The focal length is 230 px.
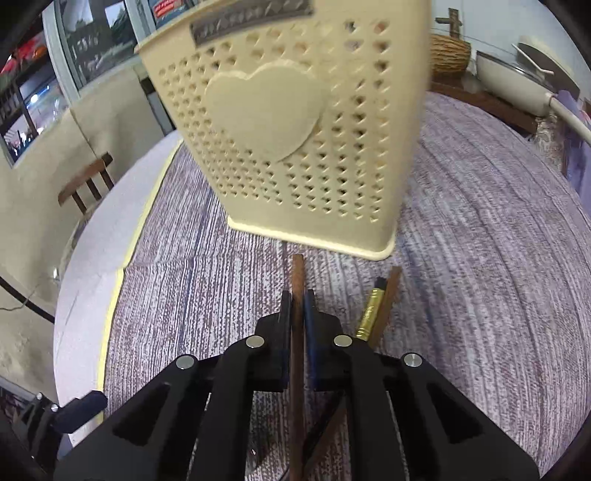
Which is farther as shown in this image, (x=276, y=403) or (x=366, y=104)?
(x=276, y=403)

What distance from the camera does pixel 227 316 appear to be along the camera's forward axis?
0.445 ft

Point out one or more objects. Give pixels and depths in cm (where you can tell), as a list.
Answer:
- brown chopstick [297, 274]: 13.6 cm
- pan [517, 81]

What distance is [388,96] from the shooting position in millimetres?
62

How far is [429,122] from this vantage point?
25.2cm

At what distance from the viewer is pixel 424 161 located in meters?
0.198

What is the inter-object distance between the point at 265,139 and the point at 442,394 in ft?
0.401

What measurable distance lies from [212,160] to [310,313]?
10.2 centimetres

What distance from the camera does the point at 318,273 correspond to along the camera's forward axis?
14.5 centimetres

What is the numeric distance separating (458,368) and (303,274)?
0.373 feet

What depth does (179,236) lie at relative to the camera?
189mm

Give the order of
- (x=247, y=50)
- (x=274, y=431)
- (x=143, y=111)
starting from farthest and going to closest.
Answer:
(x=143, y=111) > (x=274, y=431) > (x=247, y=50)

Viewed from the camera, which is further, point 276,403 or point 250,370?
point 276,403

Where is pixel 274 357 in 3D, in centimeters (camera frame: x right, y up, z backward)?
(-0.8, -4.3, -7.4)

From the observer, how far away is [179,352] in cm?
12.3

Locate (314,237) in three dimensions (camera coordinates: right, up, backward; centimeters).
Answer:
(1.3, 0.1, -15.2)

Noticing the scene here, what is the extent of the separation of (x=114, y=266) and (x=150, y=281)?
69 millimetres

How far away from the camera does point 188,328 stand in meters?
0.133
